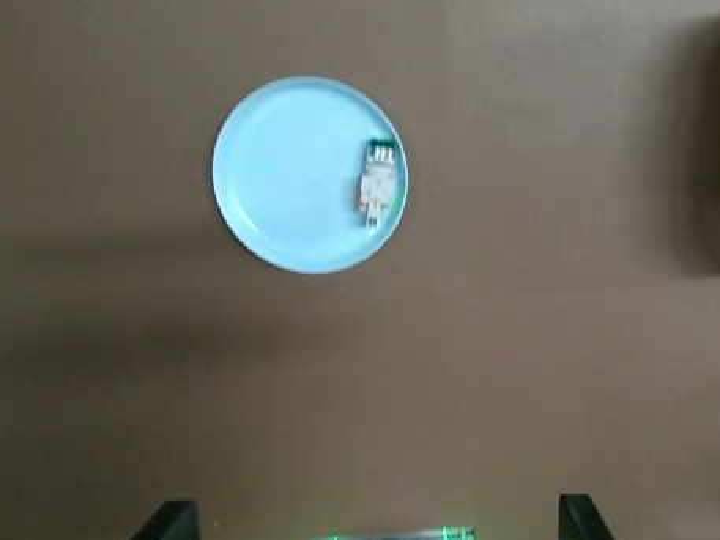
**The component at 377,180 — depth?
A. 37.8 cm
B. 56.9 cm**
B. 56.9 cm

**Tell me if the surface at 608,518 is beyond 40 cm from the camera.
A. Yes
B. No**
A. Yes

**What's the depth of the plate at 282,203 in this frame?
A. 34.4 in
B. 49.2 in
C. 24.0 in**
C. 24.0 in

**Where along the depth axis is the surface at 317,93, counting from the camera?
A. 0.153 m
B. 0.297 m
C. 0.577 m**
C. 0.577 m

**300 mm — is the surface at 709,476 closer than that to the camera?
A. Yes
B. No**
B. No

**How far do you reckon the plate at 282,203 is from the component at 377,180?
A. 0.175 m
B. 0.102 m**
B. 0.102 m

